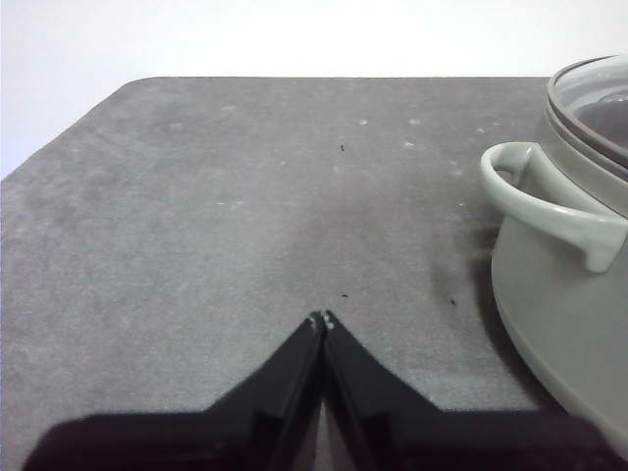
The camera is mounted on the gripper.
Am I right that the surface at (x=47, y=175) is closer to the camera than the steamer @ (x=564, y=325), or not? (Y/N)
N.
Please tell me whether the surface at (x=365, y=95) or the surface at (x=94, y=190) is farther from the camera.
surface at (x=365, y=95)
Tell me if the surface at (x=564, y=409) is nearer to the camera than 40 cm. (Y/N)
Y.
